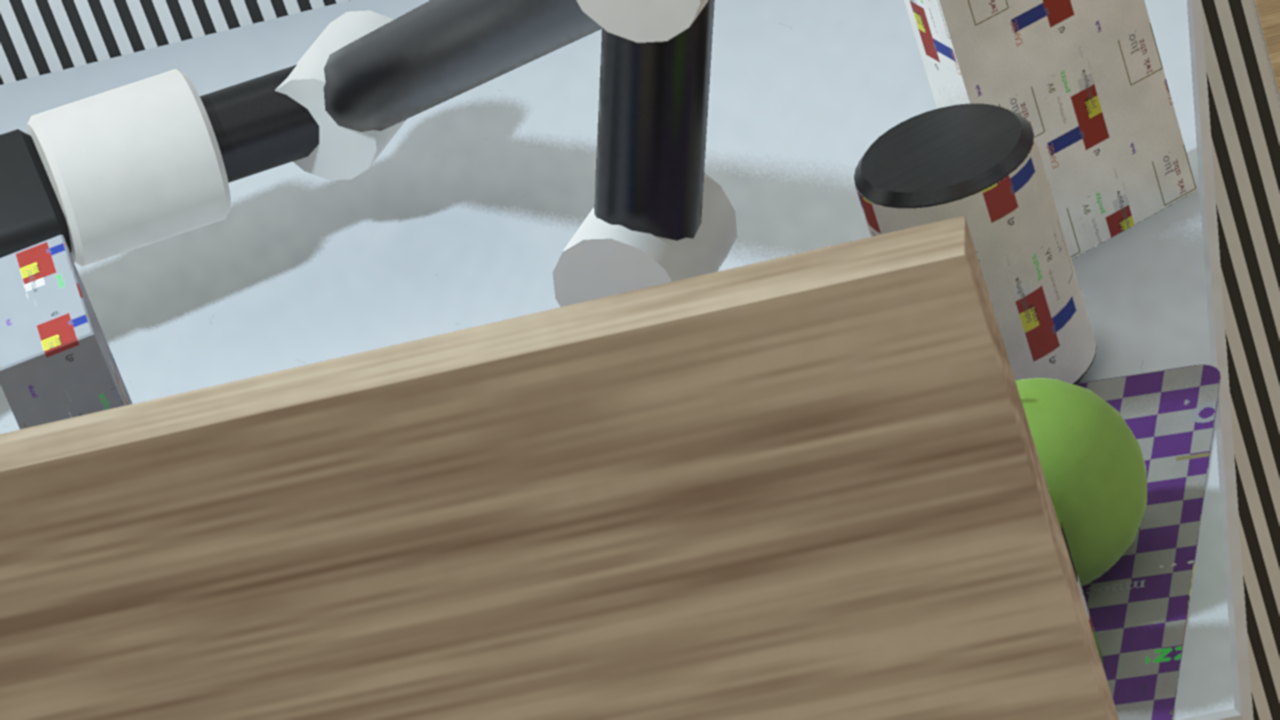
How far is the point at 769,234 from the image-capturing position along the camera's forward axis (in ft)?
7.045

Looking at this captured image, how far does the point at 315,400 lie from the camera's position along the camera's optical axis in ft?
4.180

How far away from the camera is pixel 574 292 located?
6.298 feet

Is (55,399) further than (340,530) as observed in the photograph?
Yes

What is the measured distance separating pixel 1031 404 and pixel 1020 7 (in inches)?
9.54

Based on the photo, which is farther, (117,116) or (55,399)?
(117,116)

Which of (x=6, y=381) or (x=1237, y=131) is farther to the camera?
(x=1237, y=131)

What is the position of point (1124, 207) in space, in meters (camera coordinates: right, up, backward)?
(0.204, 0.064, -2.054)

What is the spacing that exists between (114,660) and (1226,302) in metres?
1.308

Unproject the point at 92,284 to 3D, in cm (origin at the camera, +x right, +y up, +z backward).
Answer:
(-25.9, 3.6, -230.1)

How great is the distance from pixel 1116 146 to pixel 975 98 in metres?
0.076

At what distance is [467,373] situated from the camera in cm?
126.6

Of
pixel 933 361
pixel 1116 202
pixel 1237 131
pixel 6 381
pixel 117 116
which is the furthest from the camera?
pixel 1237 131

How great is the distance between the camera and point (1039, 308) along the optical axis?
1.935 meters

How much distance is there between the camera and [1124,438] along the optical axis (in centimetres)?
181.7

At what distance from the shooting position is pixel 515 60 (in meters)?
2.000

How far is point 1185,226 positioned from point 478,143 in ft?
1.323

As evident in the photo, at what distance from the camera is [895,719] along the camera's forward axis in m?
1.316

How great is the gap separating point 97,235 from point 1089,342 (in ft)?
1.584

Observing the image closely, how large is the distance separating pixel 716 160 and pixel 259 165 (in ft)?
0.684

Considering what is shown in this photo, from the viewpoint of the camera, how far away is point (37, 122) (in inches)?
86.35

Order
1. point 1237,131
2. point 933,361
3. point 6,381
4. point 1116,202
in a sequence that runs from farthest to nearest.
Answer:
point 1237,131
point 1116,202
point 6,381
point 933,361

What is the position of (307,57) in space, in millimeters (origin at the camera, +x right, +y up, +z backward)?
(-152, 138, -2227)
